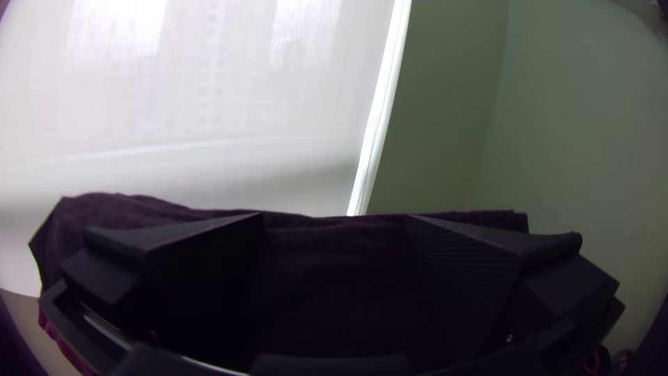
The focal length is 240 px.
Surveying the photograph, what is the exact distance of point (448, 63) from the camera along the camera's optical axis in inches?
25.25

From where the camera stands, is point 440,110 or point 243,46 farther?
point 440,110

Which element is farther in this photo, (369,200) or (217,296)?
(369,200)

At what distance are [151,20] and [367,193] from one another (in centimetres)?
59.2

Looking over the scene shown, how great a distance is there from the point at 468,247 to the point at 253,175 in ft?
1.34

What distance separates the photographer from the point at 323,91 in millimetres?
447

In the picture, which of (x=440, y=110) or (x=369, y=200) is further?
(x=440, y=110)

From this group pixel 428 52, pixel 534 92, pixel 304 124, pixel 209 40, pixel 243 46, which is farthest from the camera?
pixel 534 92

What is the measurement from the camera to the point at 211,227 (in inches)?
2.64

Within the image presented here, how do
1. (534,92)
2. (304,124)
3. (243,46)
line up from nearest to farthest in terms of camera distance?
(243,46), (304,124), (534,92)

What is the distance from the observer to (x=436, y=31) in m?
0.55

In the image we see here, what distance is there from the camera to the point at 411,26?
18.54 inches

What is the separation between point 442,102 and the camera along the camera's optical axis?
0.69 meters

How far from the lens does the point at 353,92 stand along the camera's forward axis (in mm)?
494

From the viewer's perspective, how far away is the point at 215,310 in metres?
0.06

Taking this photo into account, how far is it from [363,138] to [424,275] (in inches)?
19.75

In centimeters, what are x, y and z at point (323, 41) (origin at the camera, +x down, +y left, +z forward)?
(-21.4, 2.0, 39.6)

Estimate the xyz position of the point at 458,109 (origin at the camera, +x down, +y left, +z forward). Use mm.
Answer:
(-187, -464, 795)

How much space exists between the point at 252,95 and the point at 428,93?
1.596ft

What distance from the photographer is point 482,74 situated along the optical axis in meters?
0.85

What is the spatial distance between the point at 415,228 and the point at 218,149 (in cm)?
35.4

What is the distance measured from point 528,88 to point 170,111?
4.635ft

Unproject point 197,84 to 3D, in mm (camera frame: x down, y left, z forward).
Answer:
(-110, 200, 298)
